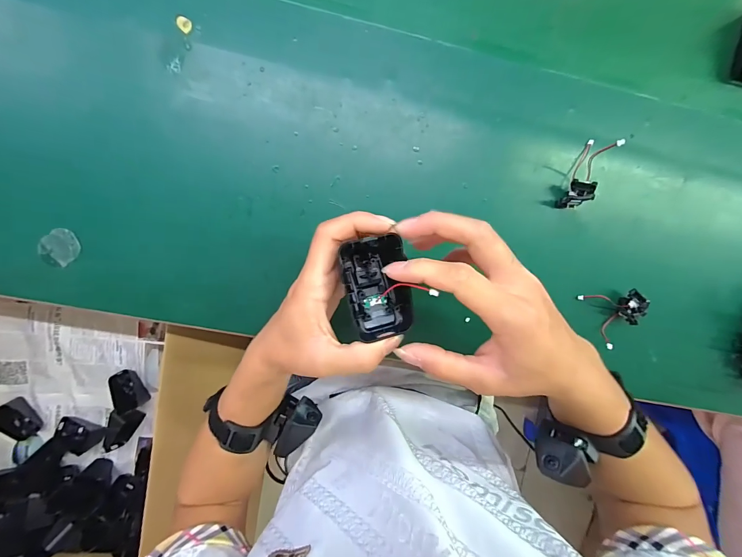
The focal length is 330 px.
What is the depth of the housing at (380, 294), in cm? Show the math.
Edges: (366, 237), (390, 337)
Real size: about 7.2 cm
Size in the image = sqrt((390 - 366)^2 + (337 - 237)^2) = 103 px
Depth = focal length * real size / size in the image = 330 * 7.2 / 103 = 23.1 cm
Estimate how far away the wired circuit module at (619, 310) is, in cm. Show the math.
Edges: (579, 294), (613, 349)
Real size: about 6.4 cm
Size in the image = sqrt((613 - 579)^2 + (349 - 294)^2) = 65 px
Depth = focal length * real size / size in the image = 330 * 6.4 / 65 = 32.5 cm
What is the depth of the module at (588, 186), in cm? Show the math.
Edges: (555, 207), (625, 139)
Real size: about 9.2 cm
Size in the image = sqrt((625 - 555)^2 + (207 - 139)^2) = 98 px
Depth = focal length * real size / size in the image = 330 * 9.2 / 98 = 31.0 cm
